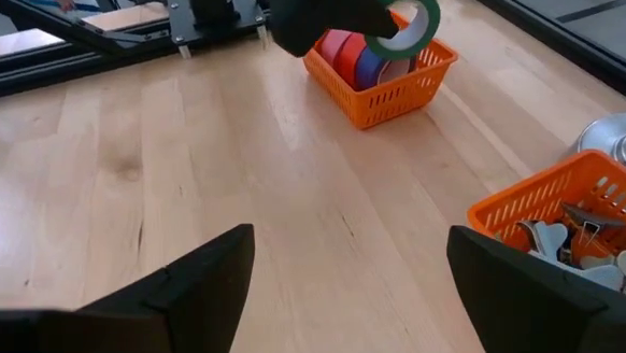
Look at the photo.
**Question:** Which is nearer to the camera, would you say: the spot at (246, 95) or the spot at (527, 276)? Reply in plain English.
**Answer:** Of the spot at (246, 95) and the spot at (527, 276), the camera is closer to the spot at (527, 276).

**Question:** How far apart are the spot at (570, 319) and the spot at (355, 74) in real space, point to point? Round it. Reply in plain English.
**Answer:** A straight line from the spot at (570, 319) to the spot at (355, 74) would be 12 inches long.

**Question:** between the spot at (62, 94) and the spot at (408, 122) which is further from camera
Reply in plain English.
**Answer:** Comparing how far the spot at (62, 94) and the spot at (408, 122) are from the camera, the farther is the spot at (62, 94).

